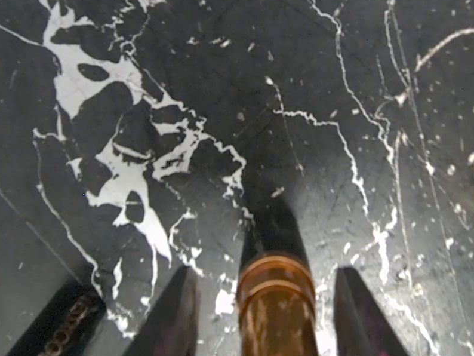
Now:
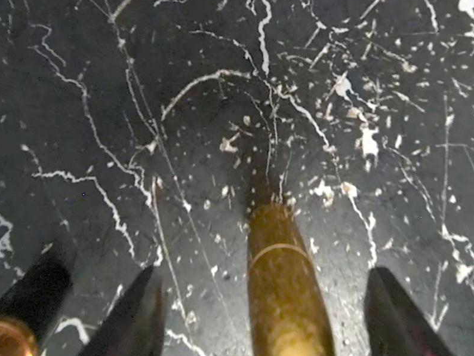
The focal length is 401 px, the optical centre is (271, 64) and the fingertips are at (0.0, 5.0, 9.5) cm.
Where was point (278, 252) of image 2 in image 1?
out of view
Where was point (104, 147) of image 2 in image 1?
[352, 92]
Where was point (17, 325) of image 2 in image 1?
[301, 264]
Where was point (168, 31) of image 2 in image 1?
out of view
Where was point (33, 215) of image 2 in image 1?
[268, 155]
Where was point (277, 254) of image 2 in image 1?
out of view
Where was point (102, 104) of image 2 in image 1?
[356, 46]
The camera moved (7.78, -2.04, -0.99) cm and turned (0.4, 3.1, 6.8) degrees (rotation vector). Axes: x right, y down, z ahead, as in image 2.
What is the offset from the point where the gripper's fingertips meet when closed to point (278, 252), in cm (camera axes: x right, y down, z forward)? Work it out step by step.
Match in image 1: out of view, so can't triangulate
Depth by eye: about 10.8 cm
Right of the camera: about 0.2 cm
Down from the camera: about 4.8 cm
Offset = (right, down, depth) - fingertips = (0.2, 4.8, 10.8) - (0.0, 5.0, 9.5) = (0.2, -0.2, 1.3) cm
Between the fingers? maybe
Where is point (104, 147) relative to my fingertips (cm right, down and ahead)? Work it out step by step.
Match in image 1: (352, 92)
Lens distortion: small
With the camera's turn undone = (352, 92) rotated by (-0.4, -3.1, -6.8) degrees = (333, 86)
Shift in x = 333 - 104 = 229 px
Pixels from centre = 333 - 271 = 62 px
Depth = (focal length * move right - pixels from centre * move ahead) / shift = (401 * 7.78 - 62 * (-0.99)) / 229 = (3119.78 - (-61.38)) / 229 = 3181.16 / 229 = 13.9 cm
Right of the camera: about -5.8 cm
Down from the camera: about 2.7 cm
Offset = (right, down, depth) - fingertips = (-5.8, 2.7, 13.9) - (0.0, 5.0, 9.5) = (-5.8, -2.3, 4.4) cm
Between the fingers? no
